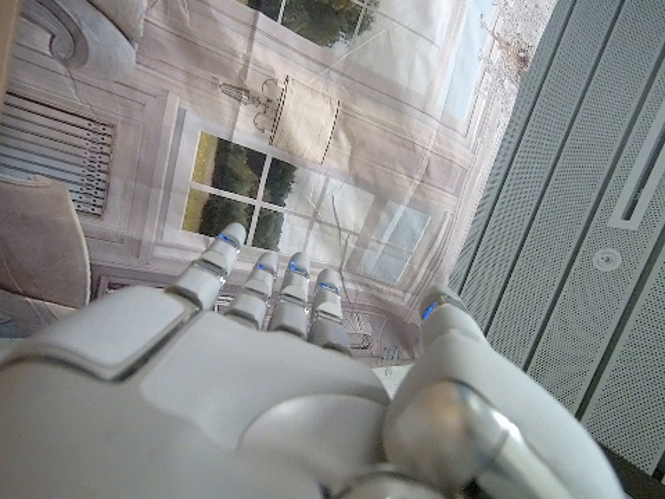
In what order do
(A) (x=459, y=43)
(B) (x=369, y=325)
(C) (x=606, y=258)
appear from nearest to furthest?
(A) (x=459, y=43) → (B) (x=369, y=325) → (C) (x=606, y=258)

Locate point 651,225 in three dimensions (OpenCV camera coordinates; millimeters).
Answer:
(1028, -71, 1093)

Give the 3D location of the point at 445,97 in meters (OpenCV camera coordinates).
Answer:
(0.218, -0.275, 0.636)

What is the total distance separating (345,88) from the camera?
1.897 feet

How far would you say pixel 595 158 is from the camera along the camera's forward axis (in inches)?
49.78

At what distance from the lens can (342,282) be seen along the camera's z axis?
727mm

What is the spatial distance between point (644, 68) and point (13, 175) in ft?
5.990

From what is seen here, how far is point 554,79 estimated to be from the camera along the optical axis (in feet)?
4.755

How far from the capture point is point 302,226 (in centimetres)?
64.8

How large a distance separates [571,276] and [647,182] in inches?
13.95

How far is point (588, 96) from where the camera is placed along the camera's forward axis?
4.383 feet

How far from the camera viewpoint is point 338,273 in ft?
2.348

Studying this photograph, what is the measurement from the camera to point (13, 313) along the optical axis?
0.434 metres

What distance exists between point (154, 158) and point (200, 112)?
4.10 inches

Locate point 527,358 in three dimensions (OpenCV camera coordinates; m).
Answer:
(0.766, 0.401, 1.279)

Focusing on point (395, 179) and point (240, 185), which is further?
point (395, 179)

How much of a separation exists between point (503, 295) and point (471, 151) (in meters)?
0.911

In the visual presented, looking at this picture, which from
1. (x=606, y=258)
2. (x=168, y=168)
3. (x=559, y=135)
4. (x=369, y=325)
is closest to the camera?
(x=168, y=168)

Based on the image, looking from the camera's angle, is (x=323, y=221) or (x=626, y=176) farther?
(x=626, y=176)

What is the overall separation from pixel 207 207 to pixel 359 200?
30.7 centimetres

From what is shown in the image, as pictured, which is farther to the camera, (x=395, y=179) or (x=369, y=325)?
(x=369, y=325)

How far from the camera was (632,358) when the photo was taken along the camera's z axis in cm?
104.8

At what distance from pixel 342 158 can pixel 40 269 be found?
54.2cm
